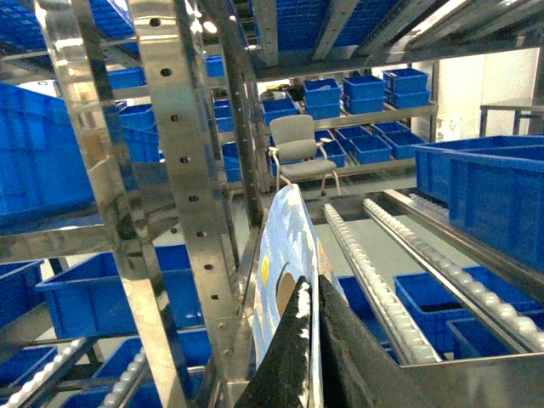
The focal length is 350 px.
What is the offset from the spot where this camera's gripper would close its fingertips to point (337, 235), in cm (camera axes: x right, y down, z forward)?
(15.0, 5.0, 86.9)

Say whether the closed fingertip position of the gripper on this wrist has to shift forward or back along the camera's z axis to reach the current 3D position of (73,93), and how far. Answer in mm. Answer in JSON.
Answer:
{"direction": "forward", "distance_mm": 257}

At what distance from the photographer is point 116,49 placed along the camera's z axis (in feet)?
2.882

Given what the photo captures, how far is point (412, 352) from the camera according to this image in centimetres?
44.7

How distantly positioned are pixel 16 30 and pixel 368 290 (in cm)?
96.0

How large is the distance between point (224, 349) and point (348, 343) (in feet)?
1.610

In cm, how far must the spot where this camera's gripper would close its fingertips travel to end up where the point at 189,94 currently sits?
33.8

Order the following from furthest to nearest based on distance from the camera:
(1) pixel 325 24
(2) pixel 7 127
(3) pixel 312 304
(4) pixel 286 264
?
1. (1) pixel 325 24
2. (2) pixel 7 127
3. (4) pixel 286 264
4. (3) pixel 312 304

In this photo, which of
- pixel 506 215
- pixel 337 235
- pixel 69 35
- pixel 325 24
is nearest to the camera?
pixel 69 35

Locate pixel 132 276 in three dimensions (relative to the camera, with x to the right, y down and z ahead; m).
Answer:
(-0.189, 0.086, 0.432)

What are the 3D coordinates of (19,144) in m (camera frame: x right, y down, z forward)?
(-0.342, -0.085, 0.442)

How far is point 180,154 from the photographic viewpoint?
40.5cm

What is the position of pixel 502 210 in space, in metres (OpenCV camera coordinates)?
(0.397, 0.002, 0.609)

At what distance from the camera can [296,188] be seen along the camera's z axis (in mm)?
141

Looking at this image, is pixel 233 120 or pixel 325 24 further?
pixel 233 120

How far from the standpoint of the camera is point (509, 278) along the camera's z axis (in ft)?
1.917

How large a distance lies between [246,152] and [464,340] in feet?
2.776

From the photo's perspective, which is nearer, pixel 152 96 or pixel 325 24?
pixel 152 96

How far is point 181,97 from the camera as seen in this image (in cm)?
38.2

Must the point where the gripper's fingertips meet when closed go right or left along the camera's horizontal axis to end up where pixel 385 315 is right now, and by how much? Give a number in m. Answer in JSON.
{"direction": "right", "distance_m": 0.160}

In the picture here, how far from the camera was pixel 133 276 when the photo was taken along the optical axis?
43.2 centimetres

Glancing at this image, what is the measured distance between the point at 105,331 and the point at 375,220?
0.882m

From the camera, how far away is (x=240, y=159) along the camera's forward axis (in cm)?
107.2

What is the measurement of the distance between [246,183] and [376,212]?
42.6 cm

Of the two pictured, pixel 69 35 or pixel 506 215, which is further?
pixel 506 215

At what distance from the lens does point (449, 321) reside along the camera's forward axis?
1.047m

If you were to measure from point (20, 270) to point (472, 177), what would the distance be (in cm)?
145.6
